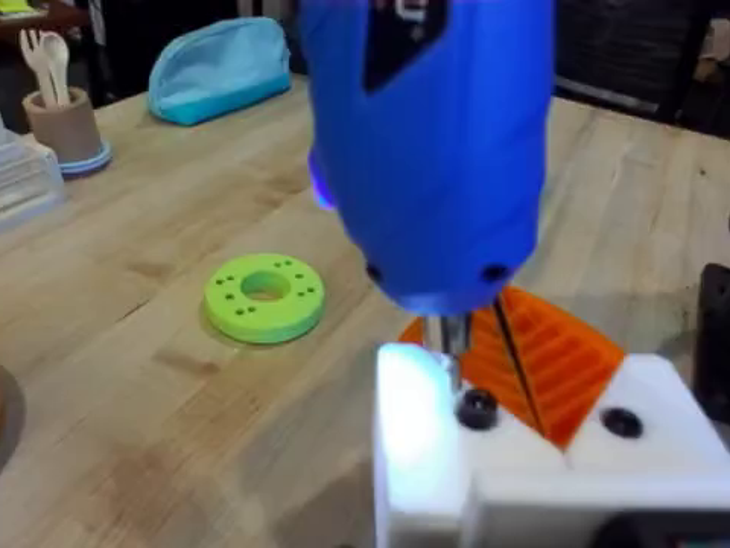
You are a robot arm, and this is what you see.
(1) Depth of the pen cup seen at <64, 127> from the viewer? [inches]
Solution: 20.6
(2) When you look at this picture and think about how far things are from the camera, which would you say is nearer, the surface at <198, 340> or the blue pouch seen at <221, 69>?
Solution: surface at <198, 340>
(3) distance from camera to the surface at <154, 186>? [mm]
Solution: 552
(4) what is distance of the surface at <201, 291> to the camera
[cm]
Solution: 43.2
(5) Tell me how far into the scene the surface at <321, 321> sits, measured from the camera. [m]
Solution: 0.418
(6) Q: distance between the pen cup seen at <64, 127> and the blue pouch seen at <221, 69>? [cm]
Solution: 23.0
